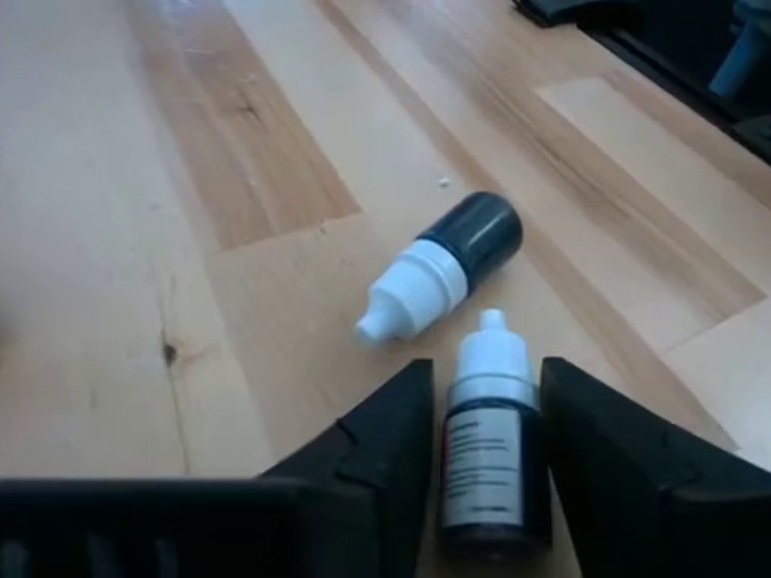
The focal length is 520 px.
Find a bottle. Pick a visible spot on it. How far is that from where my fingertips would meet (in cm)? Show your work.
Where the fingertips would meet: at (491, 385), depth ≈ 11.0 cm
Bottle: at (469, 241), depth ≈ 11.8 cm
Ahead = object depth - fingertip depth = 11.8 - 11.0 = 0.8 cm
Right of the fingertips ≈ -0.4 cm
Down from the fingertips ≈ -3.1 cm
Distance = √(ahead² + right² + down²) = √(0.8² + (-0.4)² + (-3.1)²) = 3.2 cm
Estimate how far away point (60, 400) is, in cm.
10.2
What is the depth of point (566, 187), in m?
0.162
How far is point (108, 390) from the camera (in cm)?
10.5
